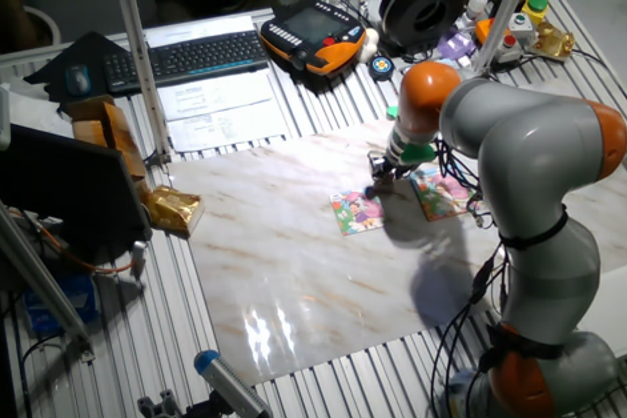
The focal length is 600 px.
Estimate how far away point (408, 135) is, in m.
1.293
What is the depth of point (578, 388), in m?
0.950
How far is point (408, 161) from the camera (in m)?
1.415
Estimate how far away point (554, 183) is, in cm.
83.5
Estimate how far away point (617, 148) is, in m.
0.847
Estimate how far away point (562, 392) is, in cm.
94.4
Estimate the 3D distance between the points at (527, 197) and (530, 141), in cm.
7.7
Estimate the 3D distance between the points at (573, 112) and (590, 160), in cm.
7.1
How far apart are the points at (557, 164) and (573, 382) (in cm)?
35.8
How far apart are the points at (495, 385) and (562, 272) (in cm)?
21.9
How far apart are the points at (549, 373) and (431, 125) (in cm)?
53.8
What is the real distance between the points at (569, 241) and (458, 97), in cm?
31.3
